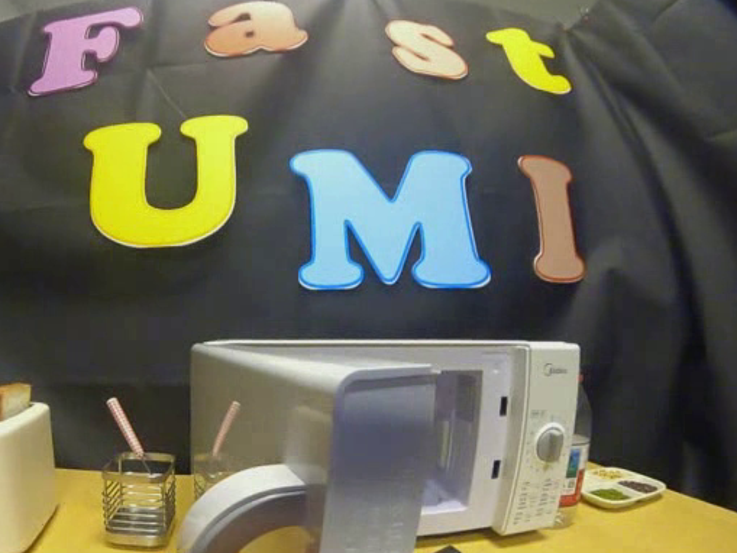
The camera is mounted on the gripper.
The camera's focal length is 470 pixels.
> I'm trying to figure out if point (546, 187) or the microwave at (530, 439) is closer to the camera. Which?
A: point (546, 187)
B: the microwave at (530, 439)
B
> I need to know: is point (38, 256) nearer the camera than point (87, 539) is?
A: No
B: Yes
A
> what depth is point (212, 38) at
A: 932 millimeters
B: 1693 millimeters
A
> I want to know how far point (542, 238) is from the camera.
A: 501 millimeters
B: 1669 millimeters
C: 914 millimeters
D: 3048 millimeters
C
